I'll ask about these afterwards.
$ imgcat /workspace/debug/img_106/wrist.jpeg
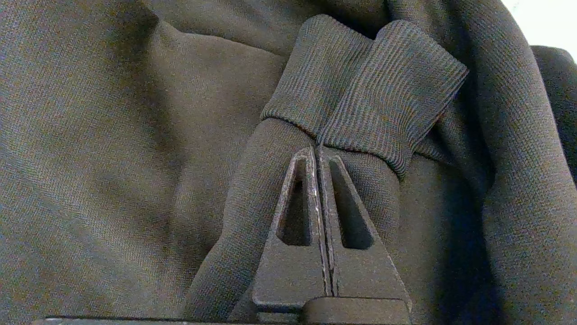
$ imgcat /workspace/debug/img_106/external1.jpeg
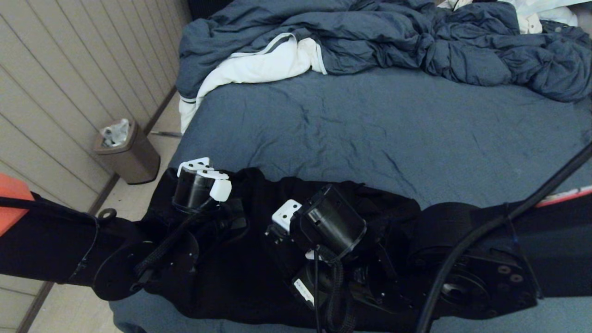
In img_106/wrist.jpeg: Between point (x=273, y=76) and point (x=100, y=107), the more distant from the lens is point (x=273, y=76).
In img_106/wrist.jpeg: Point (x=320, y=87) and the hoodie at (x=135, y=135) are 96 mm apart.
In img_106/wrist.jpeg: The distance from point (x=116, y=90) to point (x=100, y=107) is 11 mm.
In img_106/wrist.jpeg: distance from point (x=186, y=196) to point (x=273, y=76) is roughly 81 mm
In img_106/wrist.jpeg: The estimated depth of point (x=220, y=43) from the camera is 163 mm.
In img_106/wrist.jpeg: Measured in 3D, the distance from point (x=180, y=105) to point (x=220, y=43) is 42 mm.
